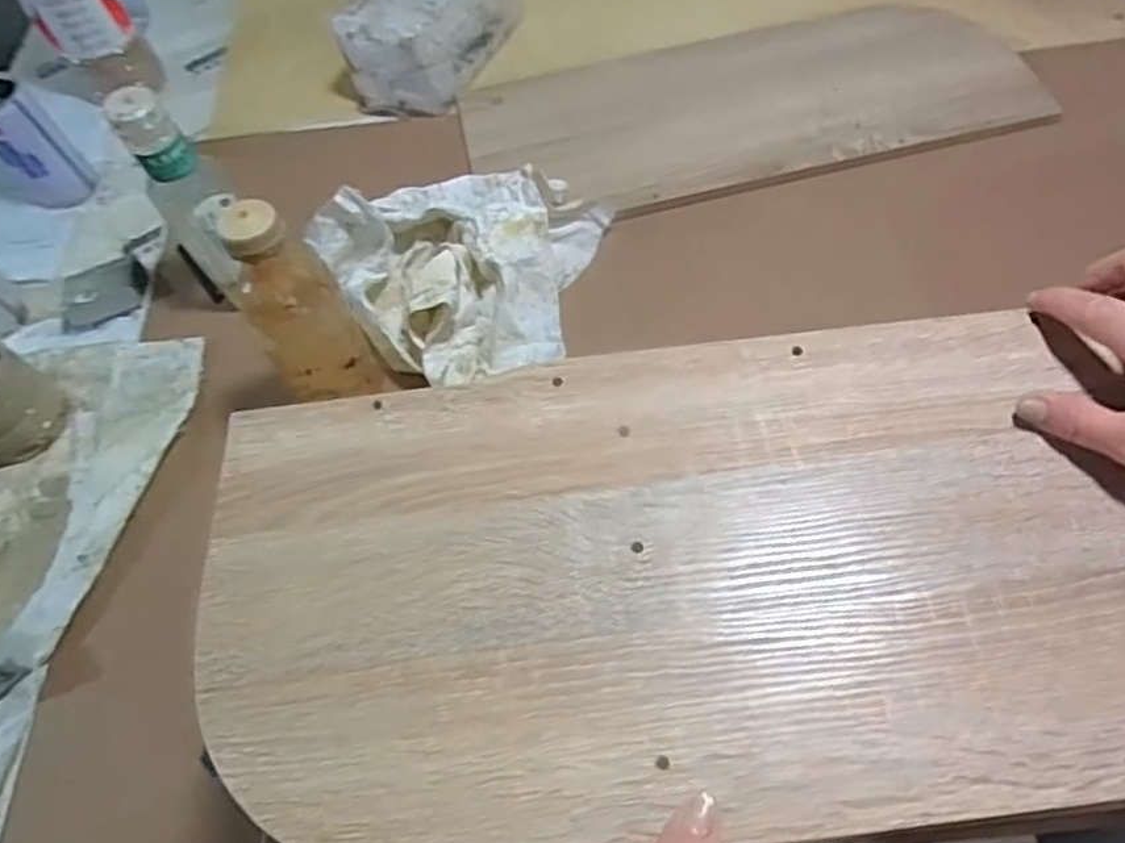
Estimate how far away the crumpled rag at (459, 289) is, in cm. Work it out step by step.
Edges: (305, 227), (608, 227)
Physical size ≈ 26.9 cm
Size in pixels = 608 − 305 = 303 px
Focal length ≈ 780 px
Distance = focal length × physical size ÷ size in pixels = 780 × 26.9 ÷ 303 = 69.2 cm
